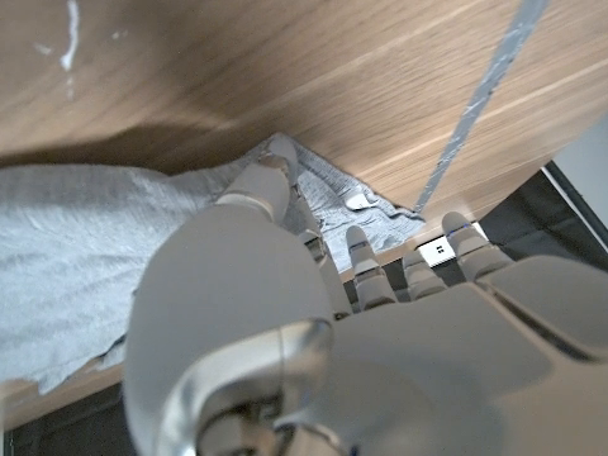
1. If you measured straight from pixel <117, 47> to pixel <314, 70> with a ruler, what would you get?
88mm
2. camera to pixel <99, 167> distance pls
123mm
3. Does pixel <291, 67> or pixel <117, 47> sit farther from the camera?
Pixel <291, 67>
4. Determine whether pixel <143, 60> is positioned at a distance of less than 64mm from the camera.
No
5. Checking: how far is pixel <183, 189> from my camera right now?
141mm
